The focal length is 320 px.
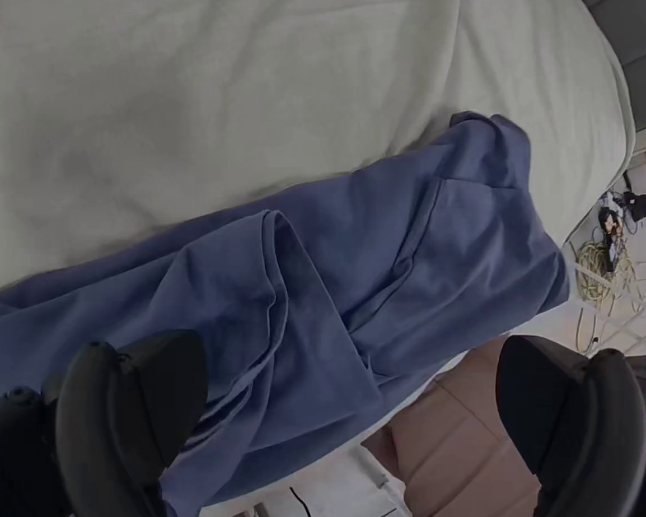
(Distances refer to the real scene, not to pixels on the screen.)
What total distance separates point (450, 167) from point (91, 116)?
0.245 m

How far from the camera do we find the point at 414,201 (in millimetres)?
199

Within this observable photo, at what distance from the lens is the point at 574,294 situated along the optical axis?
1.049 meters

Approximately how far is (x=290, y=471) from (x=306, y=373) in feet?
0.233

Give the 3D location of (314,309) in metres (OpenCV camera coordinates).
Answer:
(-0.005, 0.028, 0.172)

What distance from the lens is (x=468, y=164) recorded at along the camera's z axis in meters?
0.207

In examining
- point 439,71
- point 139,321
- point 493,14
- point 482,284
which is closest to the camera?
point 139,321

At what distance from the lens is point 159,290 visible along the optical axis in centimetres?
14.8

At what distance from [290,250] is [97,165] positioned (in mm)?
129

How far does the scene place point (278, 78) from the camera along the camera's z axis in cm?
19.7

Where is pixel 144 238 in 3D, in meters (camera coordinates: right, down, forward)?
(-0.104, -0.008, 0.168)

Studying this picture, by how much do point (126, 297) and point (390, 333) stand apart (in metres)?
0.150

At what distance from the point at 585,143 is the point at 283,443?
541mm

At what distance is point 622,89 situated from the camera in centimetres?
40.7

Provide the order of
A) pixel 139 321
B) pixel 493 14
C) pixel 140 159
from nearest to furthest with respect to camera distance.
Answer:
pixel 139 321, pixel 140 159, pixel 493 14

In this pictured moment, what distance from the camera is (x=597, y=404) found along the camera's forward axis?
0.158 feet

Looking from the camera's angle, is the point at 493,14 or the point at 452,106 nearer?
the point at 452,106

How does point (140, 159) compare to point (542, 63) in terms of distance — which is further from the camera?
point (542, 63)

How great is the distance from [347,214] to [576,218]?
1.160 ft

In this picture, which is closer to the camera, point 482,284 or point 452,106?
point 482,284

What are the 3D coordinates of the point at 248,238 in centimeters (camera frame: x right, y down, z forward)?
(-3.8, -0.9, 15.9)

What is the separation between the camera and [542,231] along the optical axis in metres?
0.220

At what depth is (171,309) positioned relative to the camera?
15.1 cm
